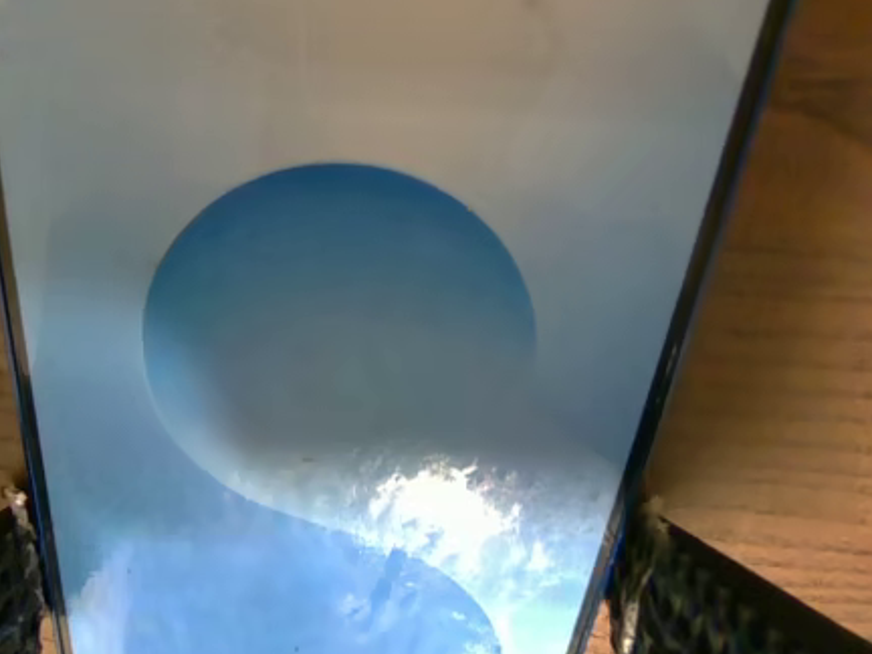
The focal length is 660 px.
### whats the distance to the phone at x=360, y=166 from the gripper fingers
[mm] Tell me briefly.
Looks like 57 mm.

